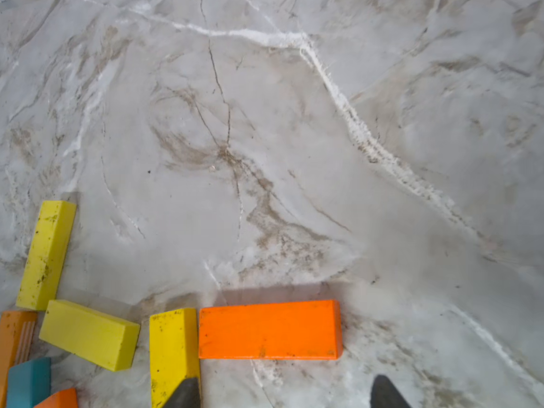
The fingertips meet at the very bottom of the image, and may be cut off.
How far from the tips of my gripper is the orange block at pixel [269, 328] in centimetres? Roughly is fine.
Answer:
about 9 cm
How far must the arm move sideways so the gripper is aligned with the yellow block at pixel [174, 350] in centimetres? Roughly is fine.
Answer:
7 cm to the left
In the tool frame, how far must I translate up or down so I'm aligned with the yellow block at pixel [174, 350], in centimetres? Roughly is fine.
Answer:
8 cm down
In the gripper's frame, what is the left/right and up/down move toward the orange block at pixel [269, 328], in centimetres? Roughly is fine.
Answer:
1 cm to the left / 5 cm down
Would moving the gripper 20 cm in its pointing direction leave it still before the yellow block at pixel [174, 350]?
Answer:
no
